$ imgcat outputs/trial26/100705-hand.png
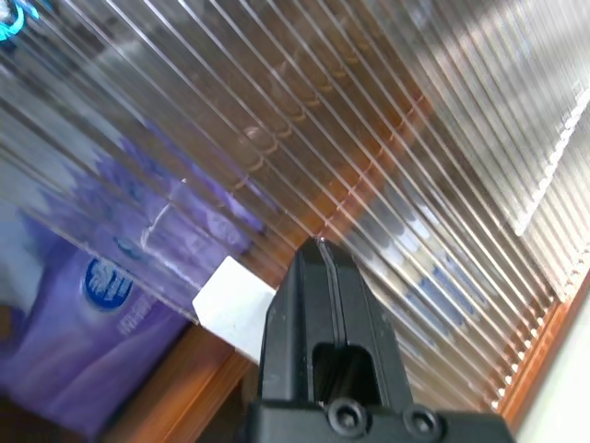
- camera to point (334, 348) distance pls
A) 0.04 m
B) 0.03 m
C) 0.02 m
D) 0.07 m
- D
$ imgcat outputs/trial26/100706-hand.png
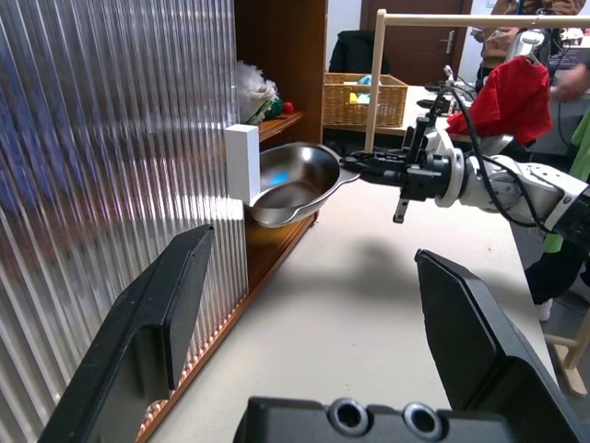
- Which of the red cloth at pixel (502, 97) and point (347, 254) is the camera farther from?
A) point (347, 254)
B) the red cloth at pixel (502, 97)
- B
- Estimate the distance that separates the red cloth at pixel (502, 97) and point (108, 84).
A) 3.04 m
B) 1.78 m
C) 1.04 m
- C
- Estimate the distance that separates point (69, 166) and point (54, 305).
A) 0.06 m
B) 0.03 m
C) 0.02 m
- A
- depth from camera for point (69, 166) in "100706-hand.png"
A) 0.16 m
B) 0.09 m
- A
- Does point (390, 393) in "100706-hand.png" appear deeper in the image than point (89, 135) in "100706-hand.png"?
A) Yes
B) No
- A
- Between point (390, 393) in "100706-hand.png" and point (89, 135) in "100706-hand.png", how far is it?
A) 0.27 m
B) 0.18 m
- A
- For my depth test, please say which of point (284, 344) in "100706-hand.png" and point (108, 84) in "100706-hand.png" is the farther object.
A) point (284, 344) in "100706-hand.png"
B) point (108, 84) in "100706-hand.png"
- A
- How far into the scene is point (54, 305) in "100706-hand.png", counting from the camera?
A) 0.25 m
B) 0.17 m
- B
